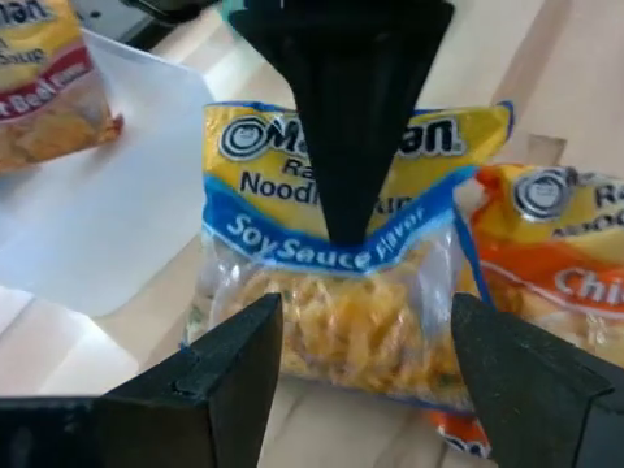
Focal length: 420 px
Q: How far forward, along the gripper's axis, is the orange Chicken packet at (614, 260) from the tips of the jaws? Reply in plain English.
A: About 0.016 m along the axis.
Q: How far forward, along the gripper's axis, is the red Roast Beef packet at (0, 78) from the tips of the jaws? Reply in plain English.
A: About 0.162 m along the axis.
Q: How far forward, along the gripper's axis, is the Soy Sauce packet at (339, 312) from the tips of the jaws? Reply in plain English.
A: About 0.019 m along the axis.
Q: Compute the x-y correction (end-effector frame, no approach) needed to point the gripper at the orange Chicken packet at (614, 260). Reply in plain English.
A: Move the gripper 0.073 m right and 0.007 m up.
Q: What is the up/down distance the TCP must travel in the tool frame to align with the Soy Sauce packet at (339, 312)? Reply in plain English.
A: Looks like 0.011 m down.
